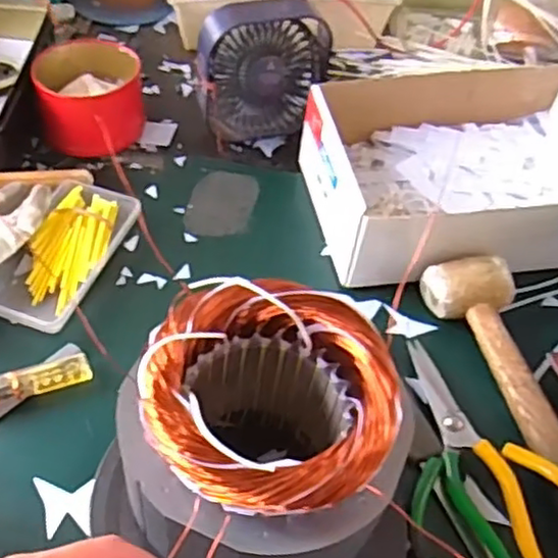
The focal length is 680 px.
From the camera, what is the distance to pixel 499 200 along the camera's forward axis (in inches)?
24.19

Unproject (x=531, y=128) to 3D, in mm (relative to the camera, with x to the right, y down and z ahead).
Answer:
(229, -136, 688)

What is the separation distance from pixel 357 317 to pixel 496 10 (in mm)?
567

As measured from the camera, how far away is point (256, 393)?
1.391ft

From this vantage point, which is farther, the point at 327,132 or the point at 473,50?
the point at 473,50

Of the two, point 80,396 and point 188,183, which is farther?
point 188,183

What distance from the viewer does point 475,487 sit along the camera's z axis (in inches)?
18.31

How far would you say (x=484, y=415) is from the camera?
1.663 ft

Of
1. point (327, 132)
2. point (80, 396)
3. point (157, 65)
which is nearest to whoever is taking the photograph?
point (80, 396)

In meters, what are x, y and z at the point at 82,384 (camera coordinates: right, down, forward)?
(-0.147, 0.078, 0.488)

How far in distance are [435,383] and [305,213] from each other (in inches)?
8.05

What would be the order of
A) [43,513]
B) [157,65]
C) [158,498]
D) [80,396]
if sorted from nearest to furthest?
[158,498]
[43,513]
[80,396]
[157,65]

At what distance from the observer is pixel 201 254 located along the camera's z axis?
0.59m

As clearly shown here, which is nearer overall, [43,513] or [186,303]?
[186,303]

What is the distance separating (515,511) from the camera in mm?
436

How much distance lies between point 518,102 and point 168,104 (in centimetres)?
34.4

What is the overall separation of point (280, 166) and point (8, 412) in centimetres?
35.1

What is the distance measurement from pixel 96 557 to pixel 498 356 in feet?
1.09

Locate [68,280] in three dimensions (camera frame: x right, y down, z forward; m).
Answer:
(-0.172, 0.001, 0.541)

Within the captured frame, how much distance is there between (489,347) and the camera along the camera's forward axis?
0.52m

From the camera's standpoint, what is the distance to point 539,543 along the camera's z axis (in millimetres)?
425

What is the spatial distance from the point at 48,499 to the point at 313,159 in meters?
0.37

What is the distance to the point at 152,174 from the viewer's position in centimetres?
65.2
